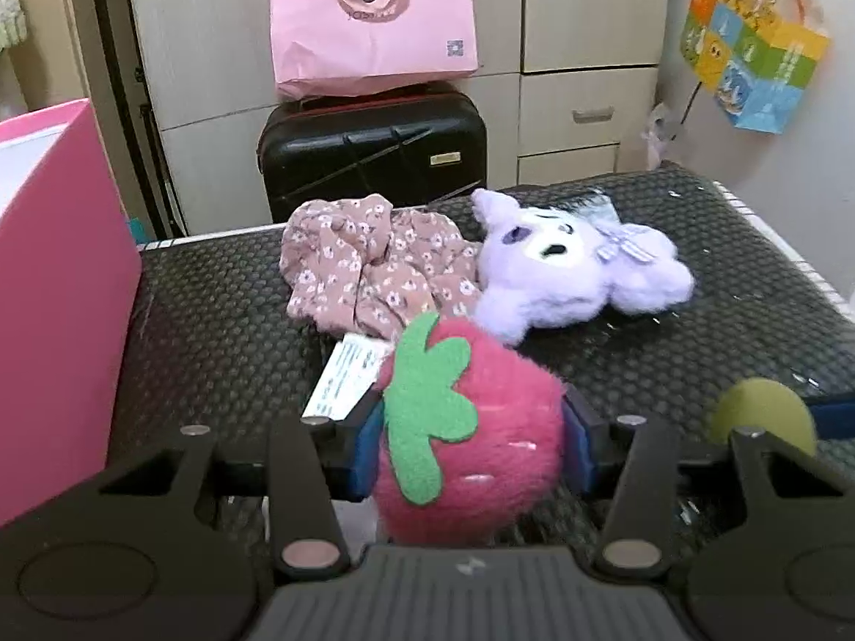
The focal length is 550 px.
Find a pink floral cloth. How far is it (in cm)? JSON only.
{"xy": [373, 263], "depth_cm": 24.7}
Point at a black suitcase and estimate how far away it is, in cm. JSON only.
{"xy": [373, 153], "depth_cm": 78.4}
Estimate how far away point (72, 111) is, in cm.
22.1
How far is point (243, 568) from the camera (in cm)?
5.3
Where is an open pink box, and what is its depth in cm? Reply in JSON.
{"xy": [6, 344], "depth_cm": 12.7}
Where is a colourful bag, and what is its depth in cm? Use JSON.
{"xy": [754, 50], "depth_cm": 69.0}
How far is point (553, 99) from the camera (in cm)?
108.6
